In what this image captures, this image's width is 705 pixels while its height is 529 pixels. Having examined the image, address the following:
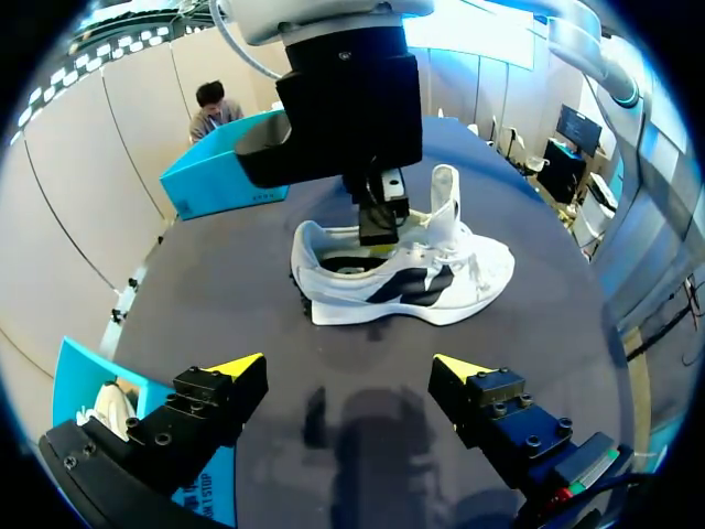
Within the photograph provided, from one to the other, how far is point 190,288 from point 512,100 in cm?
257.0

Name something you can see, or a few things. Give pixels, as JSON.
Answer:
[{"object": "tongue", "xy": [443, 203]}]

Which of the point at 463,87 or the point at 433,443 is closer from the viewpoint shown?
the point at 433,443

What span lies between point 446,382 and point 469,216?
0.39 m

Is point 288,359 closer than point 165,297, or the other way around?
point 288,359

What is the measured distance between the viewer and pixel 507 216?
15.34 inches

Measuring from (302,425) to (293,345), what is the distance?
0.329 feet

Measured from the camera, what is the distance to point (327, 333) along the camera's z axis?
0.914ft

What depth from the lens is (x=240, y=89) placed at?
1705 mm

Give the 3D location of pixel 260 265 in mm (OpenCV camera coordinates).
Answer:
(-146, -8, 360)

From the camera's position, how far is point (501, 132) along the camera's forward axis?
142.0 centimetres

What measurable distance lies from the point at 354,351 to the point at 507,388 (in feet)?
0.70

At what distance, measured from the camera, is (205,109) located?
1.16 metres

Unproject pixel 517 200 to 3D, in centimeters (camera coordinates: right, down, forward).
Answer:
(39.0, -16.4, 42.5)

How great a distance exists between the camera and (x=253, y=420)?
21.2 centimetres

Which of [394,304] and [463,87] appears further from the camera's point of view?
[463,87]

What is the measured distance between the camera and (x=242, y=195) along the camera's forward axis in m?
0.45

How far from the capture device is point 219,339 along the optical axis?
0.28m
